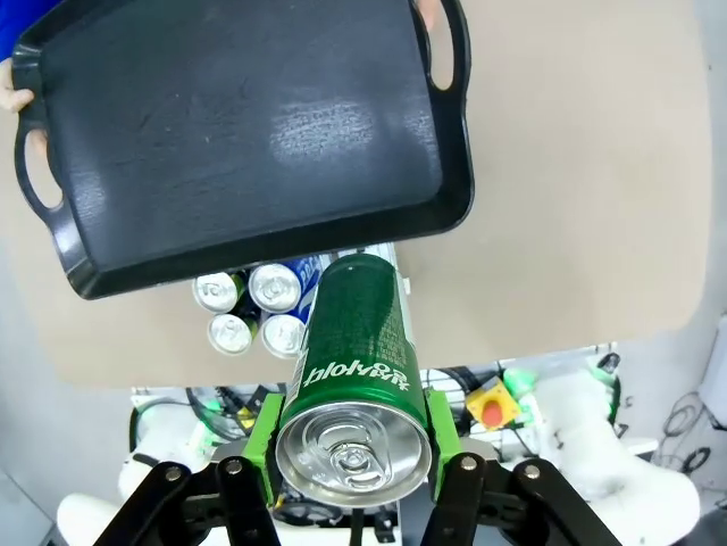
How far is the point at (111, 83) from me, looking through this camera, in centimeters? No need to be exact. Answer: Somewhere near 29 centimeters.
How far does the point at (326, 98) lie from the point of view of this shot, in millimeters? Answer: It's roughly 286 millimeters from the lens.
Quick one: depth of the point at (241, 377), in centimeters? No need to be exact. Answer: I'd say 61 centimeters.
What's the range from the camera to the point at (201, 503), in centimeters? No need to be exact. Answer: The camera is 9 centimeters from the point at (201, 503).
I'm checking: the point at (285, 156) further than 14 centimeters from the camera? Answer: yes
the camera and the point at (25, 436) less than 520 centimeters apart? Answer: yes
